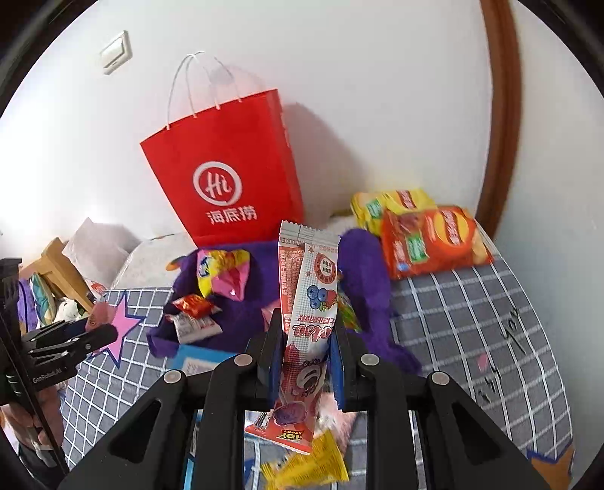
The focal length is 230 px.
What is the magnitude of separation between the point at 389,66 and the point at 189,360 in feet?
1.815

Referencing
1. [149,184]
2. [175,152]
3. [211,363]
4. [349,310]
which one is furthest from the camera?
[149,184]

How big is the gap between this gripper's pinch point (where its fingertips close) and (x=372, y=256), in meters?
0.229

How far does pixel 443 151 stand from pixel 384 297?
0.371m

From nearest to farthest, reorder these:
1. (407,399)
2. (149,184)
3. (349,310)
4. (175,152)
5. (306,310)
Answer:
(407,399), (306,310), (349,310), (175,152), (149,184)

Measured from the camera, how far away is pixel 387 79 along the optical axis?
0.314 m

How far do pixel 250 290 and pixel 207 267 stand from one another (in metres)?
0.081

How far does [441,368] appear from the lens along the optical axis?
22.2 centimetres

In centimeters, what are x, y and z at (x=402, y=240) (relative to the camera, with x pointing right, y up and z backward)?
(14.4, 2.4, -32.8)

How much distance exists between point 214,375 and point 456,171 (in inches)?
22.92

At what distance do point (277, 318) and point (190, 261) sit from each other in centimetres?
36.2

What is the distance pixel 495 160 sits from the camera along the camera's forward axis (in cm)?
37.0

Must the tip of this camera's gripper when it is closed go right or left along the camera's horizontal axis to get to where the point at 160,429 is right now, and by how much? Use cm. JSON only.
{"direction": "left", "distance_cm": 4.1}

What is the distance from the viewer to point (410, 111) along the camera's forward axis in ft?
1.165

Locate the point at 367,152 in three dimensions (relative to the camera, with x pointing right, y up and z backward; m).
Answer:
(0.122, 0.209, -0.425)

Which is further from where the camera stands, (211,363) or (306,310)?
(211,363)

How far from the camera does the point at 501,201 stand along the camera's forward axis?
41.3 centimetres

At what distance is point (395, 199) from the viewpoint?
0.401 metres

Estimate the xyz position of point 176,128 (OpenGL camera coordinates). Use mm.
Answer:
(-194, 191, -267)

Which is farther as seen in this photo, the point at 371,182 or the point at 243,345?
the point at 371,182

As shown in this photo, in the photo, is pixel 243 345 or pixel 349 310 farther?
pixel 243 345

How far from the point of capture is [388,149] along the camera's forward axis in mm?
416

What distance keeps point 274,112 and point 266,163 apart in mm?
80

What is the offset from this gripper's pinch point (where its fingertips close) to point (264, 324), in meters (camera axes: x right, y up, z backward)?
(-0.061, -0.061, -0.185)

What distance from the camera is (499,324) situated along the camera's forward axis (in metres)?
0.237

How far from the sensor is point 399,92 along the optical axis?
331mm

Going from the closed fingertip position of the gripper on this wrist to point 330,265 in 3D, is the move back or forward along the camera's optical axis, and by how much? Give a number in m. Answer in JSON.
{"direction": "back", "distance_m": 0.028}
